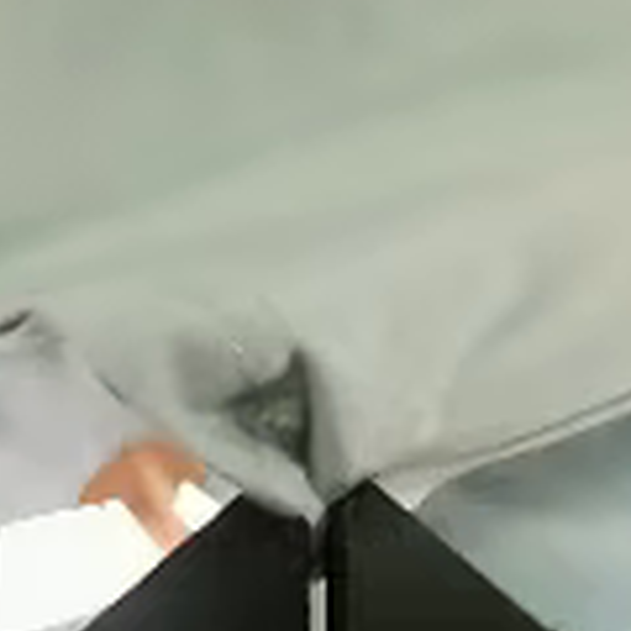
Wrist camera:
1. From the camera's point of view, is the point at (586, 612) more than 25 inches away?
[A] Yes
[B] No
B
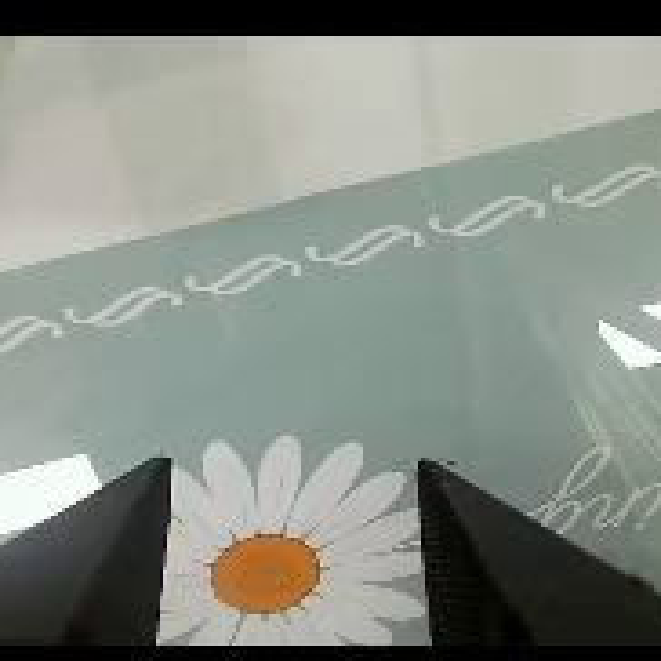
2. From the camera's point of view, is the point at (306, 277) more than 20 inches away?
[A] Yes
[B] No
B
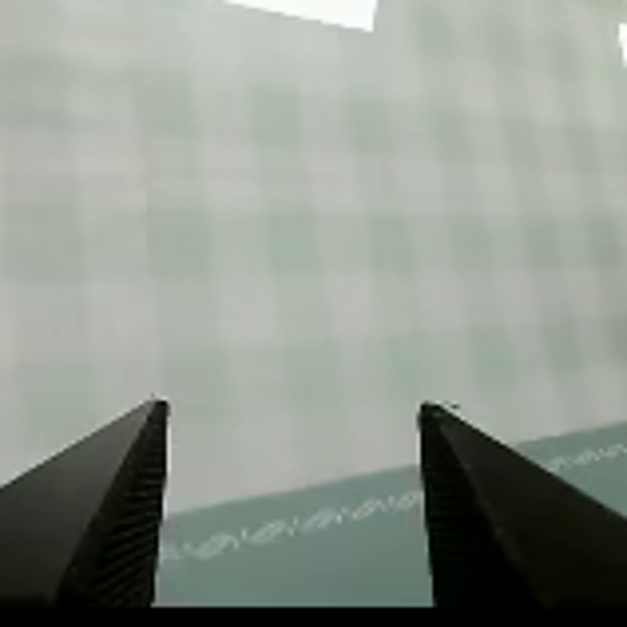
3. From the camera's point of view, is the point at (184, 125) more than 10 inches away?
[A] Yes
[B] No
A
